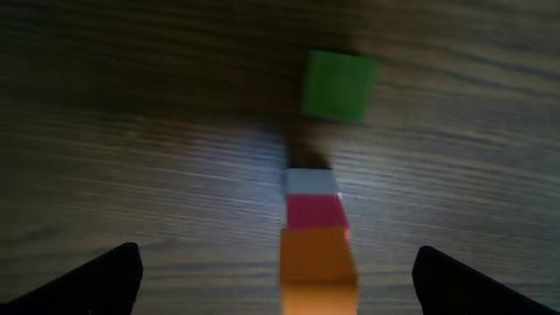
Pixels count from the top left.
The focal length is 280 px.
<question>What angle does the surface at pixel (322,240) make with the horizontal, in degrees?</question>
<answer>85°</answer>
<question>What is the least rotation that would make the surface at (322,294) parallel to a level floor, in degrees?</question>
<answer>20°</answer>
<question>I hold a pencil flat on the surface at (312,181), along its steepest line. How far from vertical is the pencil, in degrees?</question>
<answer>1°</answer>
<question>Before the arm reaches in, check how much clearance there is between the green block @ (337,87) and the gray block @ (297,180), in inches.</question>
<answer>1.3 inches</answer>
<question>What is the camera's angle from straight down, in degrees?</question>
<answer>22°</answer>
